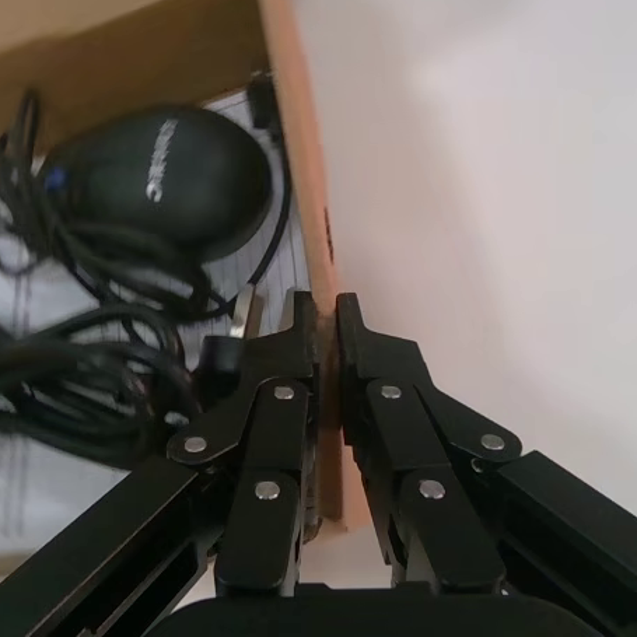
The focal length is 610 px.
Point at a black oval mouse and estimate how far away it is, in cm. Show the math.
Location: (164, 174)
Opposite edges: (140, 228), (184, 106)
Apparent size = sqrt((184 - 140)^2 + (228 - 106)^2) = 130 px
True size: about 4.6 cm
Distance = focal length * true size / apparent size = 610 * 4.6 / 130 = 21.6 cm
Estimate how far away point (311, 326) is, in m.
0.143
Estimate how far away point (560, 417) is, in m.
0.216
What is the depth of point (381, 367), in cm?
12.4
